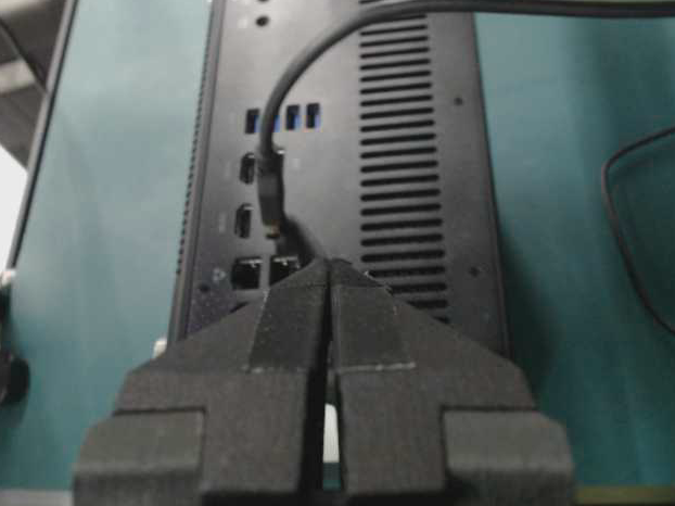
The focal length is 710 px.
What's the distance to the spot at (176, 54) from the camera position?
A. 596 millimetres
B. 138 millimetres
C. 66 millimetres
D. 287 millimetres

A

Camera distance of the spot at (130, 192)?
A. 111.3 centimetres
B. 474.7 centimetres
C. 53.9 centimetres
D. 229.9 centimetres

C

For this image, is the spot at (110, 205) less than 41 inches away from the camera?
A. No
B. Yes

B

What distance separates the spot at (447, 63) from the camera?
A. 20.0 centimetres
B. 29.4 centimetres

B

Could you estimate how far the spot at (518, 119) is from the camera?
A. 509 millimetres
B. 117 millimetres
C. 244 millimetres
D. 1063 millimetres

A

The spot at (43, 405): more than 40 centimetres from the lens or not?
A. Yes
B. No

A

